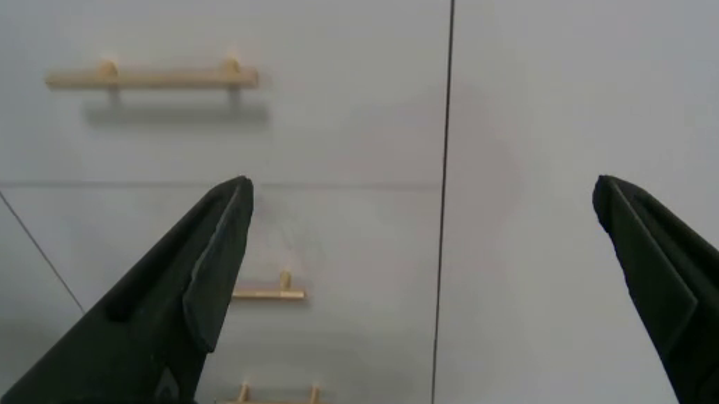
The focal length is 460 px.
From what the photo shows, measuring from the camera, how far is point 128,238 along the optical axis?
45.3 centimetres

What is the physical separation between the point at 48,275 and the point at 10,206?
102 mm

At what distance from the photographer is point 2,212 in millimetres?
447

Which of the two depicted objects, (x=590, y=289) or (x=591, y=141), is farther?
(x=590, y=289)

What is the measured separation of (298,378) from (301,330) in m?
0.116

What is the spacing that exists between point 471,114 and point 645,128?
131 millimetres

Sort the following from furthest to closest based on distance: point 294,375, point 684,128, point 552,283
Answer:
point 294,375 → point 552,283 → point 684,128

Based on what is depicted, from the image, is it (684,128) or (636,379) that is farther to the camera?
(636,379)

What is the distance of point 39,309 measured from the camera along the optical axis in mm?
560

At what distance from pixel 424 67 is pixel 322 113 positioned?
8.3 cm

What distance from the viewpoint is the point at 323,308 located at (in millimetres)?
505

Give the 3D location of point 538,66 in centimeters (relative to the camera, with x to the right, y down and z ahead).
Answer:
(12.1, -9.2, 29.7)

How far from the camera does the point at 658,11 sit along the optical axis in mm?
263

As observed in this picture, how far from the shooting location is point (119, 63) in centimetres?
32.8

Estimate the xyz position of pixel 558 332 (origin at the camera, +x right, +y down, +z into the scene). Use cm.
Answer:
(22.7, 14.9, 50.1)

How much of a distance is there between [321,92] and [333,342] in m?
0.332

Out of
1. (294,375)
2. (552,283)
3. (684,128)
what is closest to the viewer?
(684,128)

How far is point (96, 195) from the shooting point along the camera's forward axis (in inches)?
16.45

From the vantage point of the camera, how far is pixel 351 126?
0.345 meters

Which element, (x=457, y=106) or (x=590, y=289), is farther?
(x=590, y=289)

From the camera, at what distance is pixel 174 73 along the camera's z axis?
0.327 meters

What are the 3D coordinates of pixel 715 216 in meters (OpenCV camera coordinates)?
(0.311, 0.013, 0.370)

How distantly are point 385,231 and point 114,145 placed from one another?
0.236 m
